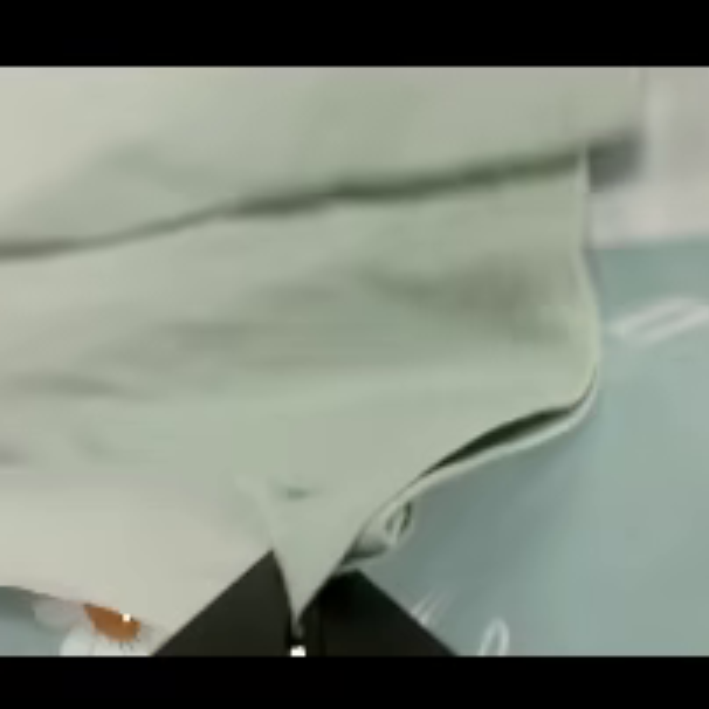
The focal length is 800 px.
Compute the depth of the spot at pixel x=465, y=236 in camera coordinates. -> 23.0 centimetres
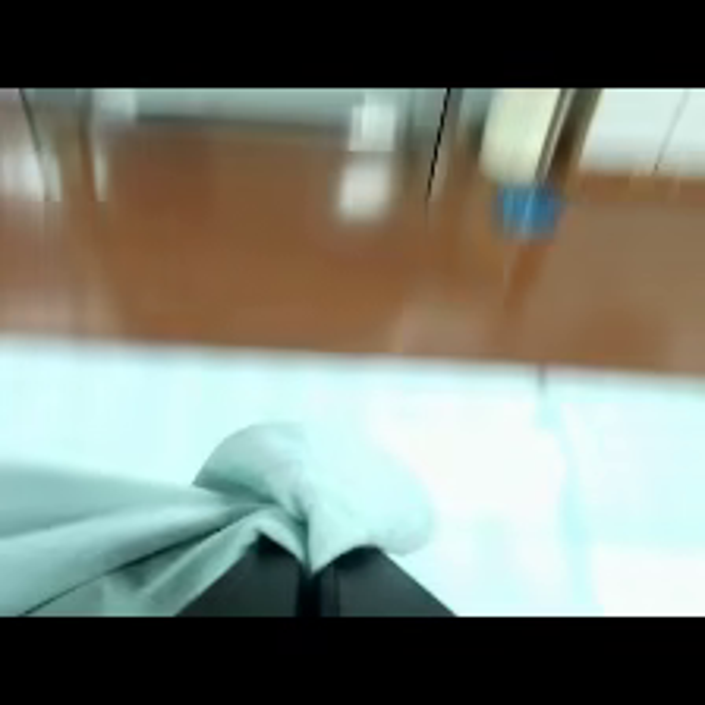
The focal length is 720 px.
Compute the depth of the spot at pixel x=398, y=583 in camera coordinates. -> 14.5 centimetres
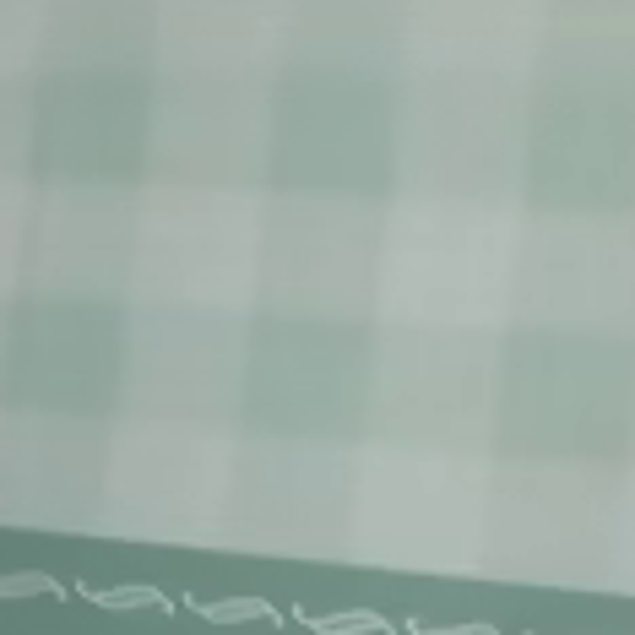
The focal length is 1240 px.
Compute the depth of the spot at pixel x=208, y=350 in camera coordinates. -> 40.1 centimetres
